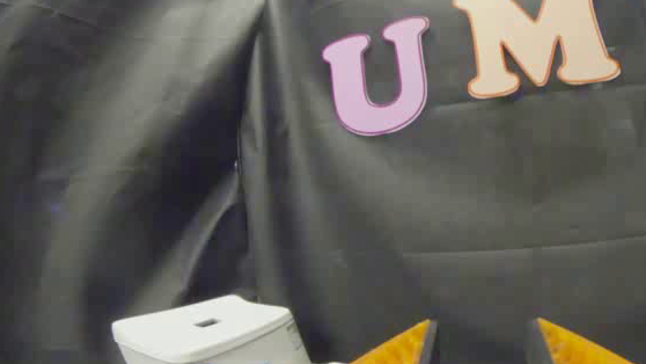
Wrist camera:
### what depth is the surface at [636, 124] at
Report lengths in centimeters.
Its depth is about 56.9 cm.

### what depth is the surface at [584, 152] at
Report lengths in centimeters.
Its depth is about 63.2 cm.

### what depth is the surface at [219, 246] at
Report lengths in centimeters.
Its depth is about 90.6 cm.

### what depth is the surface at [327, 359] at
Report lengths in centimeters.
Its depth is about 95.9 cm.

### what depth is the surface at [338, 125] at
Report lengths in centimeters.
Its depth is about 94.6 cm.

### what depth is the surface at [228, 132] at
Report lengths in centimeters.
Its depth is about 102.4 cm.

